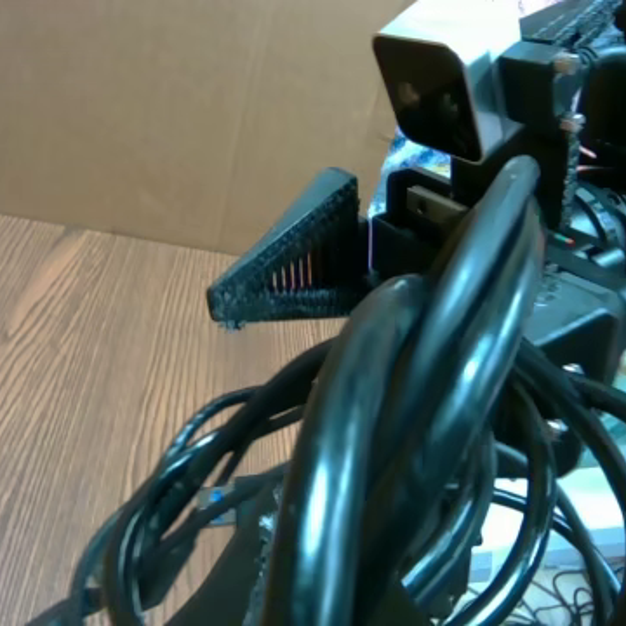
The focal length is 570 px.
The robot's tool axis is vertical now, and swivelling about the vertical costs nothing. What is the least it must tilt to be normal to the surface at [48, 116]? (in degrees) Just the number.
89

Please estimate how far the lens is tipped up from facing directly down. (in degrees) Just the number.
55

